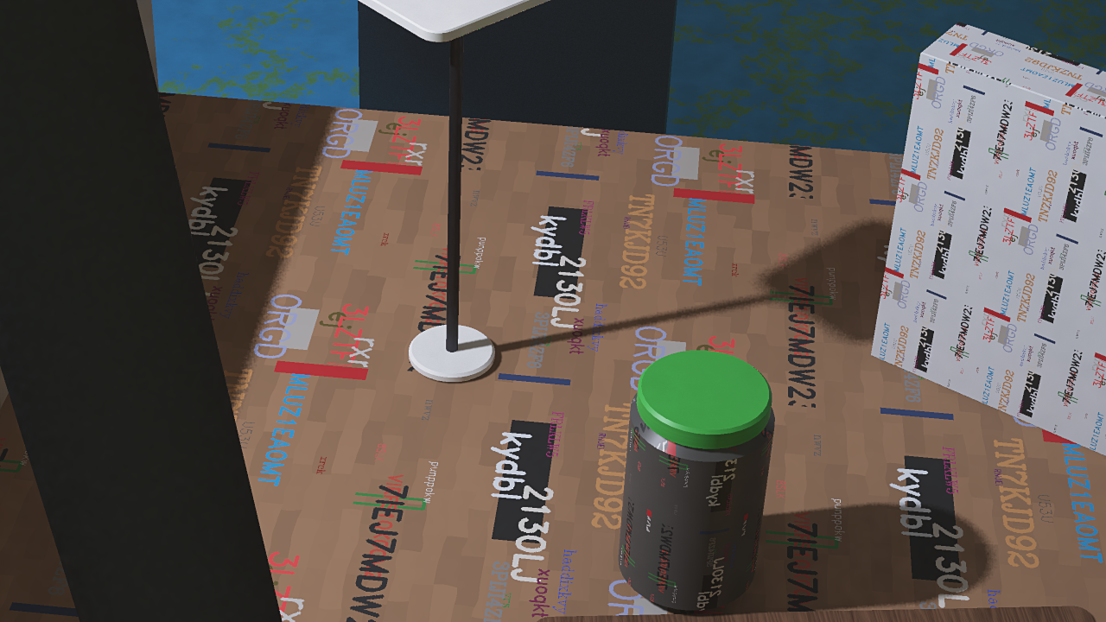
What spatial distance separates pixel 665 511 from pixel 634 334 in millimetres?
303

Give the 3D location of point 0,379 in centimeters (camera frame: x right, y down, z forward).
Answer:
(-38.2, 4.8, 145.7)

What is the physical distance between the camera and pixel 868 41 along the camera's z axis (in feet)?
10.921

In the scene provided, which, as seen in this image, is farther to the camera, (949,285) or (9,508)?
(949,285)

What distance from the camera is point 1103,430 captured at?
1.461 meters

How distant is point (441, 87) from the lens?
2.523 metres

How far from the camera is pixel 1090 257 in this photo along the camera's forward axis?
140.1 centimetres

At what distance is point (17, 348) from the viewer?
740 millimetres

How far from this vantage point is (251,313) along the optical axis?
5.134 ft

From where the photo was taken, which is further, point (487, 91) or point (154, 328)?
point (487, 91)

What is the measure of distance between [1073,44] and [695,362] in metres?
2.231

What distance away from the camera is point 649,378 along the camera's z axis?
1.277 metres

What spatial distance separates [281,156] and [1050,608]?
74.3cm

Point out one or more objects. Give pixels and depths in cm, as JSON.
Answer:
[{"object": "jar", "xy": [696, 479], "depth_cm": 125.6}]

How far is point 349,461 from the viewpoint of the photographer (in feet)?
4.702

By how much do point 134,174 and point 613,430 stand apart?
0.794m

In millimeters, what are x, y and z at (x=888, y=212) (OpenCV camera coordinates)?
(273, -80, 1711)

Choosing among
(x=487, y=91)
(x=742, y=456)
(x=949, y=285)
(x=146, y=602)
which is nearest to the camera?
(x=146, y=602)
